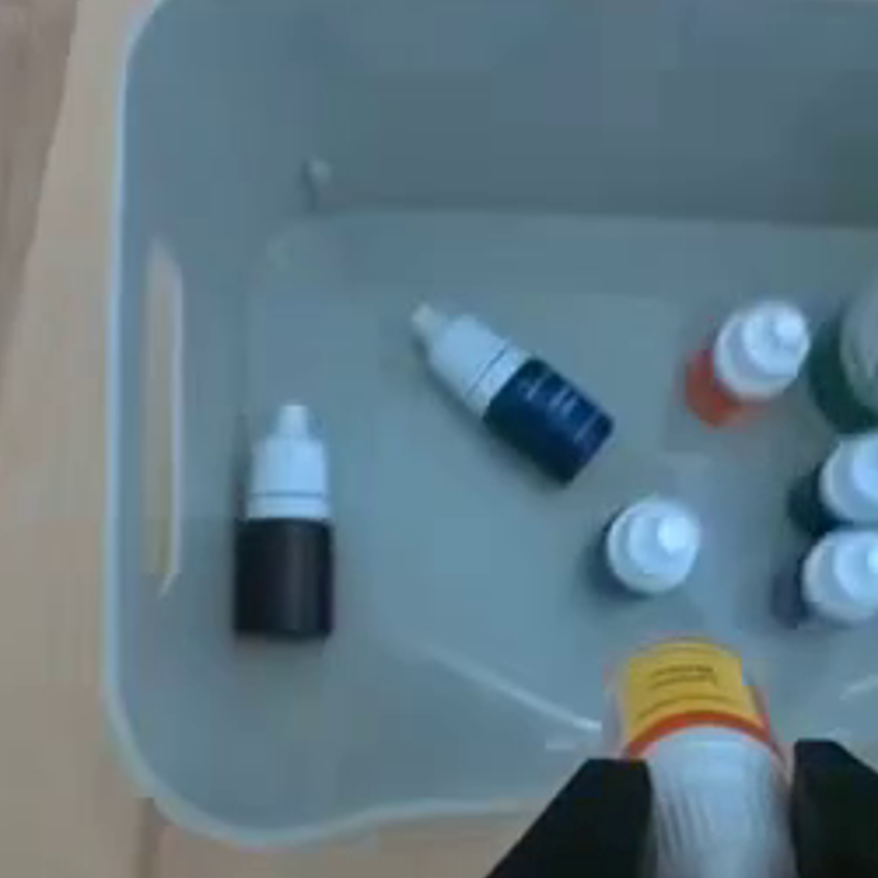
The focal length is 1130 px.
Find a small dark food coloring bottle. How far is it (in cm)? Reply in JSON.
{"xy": [288, 557], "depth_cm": 22.6}
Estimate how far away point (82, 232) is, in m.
0.243
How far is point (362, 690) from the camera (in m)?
0.242
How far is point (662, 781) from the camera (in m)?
0.097
